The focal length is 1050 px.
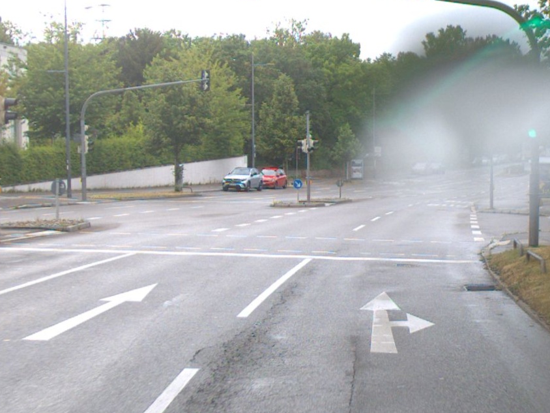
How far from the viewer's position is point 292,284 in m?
15.2

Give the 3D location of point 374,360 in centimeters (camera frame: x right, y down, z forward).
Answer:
(85, 125, 898)

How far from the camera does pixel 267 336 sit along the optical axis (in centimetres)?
1046

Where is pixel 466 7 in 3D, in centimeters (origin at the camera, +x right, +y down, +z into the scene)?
(417, -413, 2258)

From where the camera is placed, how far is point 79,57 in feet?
224

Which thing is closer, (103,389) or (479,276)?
(103,389)

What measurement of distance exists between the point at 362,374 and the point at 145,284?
273 inches

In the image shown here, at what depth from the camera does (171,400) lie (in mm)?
7393

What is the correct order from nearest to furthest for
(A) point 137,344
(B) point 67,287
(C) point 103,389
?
(C) point 103,389 < (A) point 137,344 < (B) point 67,287

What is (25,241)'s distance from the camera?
22646 millimetres

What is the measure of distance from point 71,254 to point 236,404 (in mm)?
12900

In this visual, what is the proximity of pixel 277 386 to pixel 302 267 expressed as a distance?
10.1 metres

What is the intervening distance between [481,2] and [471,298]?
10.3m

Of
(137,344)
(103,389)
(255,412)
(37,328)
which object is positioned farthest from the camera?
(37,328)

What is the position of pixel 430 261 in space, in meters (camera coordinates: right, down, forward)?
(2.89, 0.99, 19.48)

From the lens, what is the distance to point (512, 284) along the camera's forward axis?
15059 millimetres

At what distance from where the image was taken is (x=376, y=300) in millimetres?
13332

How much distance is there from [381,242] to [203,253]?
5.64 metres

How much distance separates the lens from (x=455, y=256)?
2106 centimetres

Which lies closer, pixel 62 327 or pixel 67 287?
pixel 62 327

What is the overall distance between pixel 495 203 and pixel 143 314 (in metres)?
38.8

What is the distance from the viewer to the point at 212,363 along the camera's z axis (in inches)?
349

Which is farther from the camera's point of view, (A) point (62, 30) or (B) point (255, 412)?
(A) point (62, 30)
